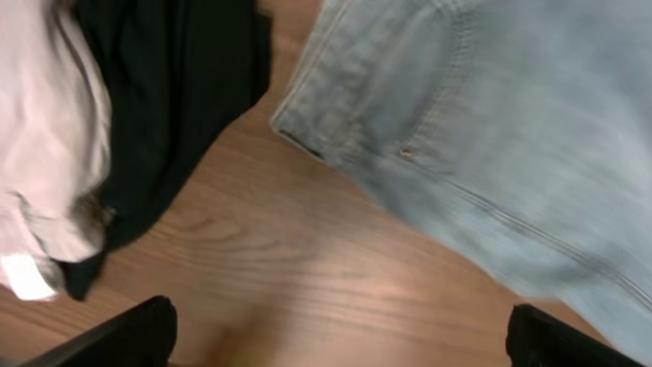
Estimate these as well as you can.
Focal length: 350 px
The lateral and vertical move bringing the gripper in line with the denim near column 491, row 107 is 10.5 cm right and 1.9 cm up.
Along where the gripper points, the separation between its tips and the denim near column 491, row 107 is 17.8 cm.
